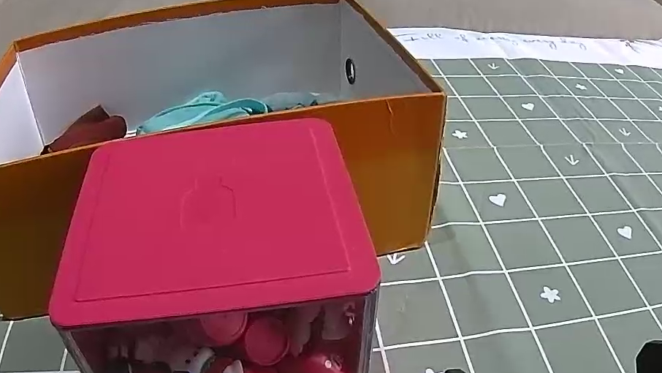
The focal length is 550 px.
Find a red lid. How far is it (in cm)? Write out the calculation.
Position in the image: (245, 216)
Edge pixels: (66, 237), (357, 203)
Apparent size = √((357 − 66)² + (237 − 203)²) = 293 px
True size ≈ 11.4 cm
Depth = focal length × true size / apparent size = 550 × 11.4 / 293 = 21.4 cm
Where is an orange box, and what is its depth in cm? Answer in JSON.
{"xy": [6, 196], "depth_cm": 25.2}
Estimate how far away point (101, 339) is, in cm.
18.4
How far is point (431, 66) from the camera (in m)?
0.566
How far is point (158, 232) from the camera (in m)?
0.198
